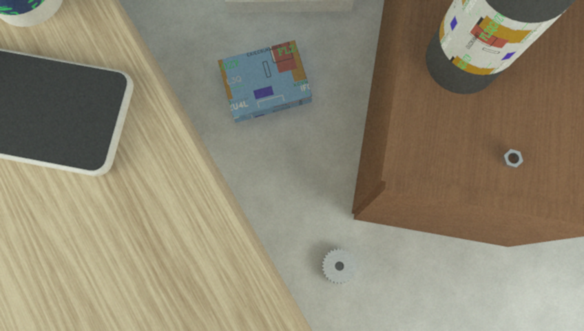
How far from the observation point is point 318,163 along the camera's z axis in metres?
0.598

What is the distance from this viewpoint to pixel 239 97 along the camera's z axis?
1.949 ft

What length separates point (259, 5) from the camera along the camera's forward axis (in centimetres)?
62.4

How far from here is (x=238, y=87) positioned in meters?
0.597

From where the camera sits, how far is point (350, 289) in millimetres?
566

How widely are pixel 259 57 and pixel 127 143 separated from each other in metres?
0.319

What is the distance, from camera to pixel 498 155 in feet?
1.276

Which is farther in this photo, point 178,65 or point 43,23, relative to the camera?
point 178,65

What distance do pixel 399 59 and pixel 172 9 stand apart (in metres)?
0.357

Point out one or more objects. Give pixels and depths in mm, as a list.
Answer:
- gear (345, 262): 557 mm
- box (265, 81): 598 mm
- nut (515, 155): 386 mm

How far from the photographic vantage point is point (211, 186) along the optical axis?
309mm

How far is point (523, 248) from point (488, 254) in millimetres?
41

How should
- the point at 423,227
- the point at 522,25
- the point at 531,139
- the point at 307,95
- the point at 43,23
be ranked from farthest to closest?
the point at 307,95 > the point at 423,227 > the point at 531,139 > the point at 43,23 > the point at 522,25

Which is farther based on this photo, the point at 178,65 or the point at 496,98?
the point at 178,65

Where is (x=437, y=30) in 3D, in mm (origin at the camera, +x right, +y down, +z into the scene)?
(111, -103, 378)

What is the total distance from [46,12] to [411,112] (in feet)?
0.897

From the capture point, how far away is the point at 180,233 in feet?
0.995

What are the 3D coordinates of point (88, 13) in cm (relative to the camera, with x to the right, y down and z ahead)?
(-13.8, -10.3, 33.6)
